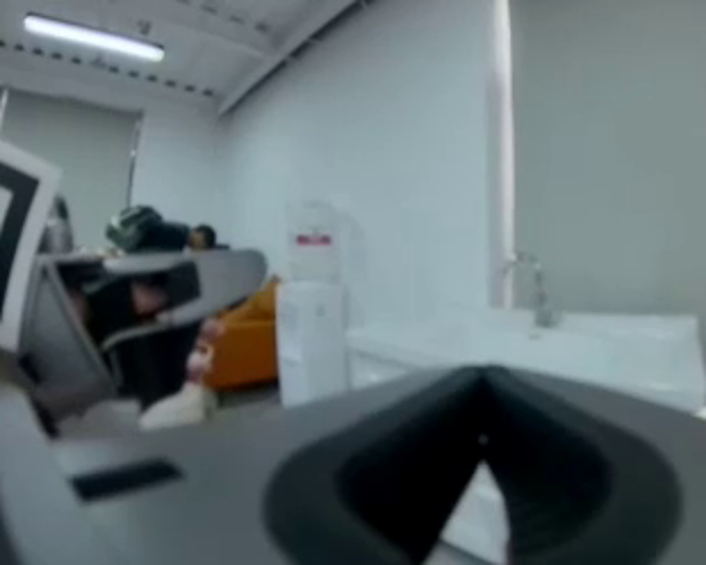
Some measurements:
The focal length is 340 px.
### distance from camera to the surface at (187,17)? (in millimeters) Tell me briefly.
The range from the camera to the surface at (187,17) is 2332 mm.

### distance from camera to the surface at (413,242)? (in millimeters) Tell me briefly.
The depth of the surface at (413,242) is 1628 mm.

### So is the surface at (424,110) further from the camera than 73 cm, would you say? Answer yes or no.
Yes.

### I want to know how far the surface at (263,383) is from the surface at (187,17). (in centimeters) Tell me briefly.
The surface at (263,383) and the surface at (187,17) are 287.7 cm apart.

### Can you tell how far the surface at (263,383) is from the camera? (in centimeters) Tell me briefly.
The range from the camera to the surface at (263,383) is 277.2 cm.

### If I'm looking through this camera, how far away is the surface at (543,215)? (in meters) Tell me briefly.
From the viewpoint of this photo, the surface at (543,215) is 1.228 m away.

